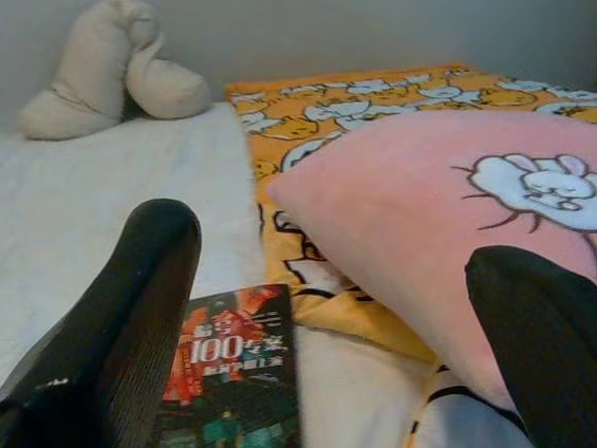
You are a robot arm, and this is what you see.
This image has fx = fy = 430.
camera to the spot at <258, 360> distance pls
348 mm or so.

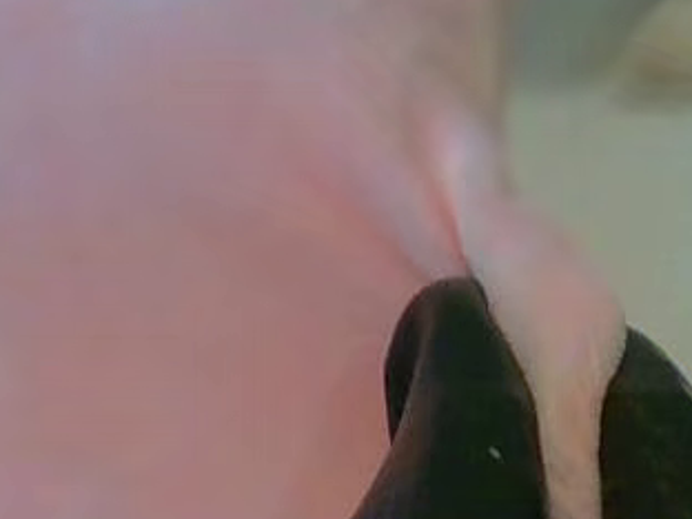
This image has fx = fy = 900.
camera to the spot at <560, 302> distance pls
80 mm or so.

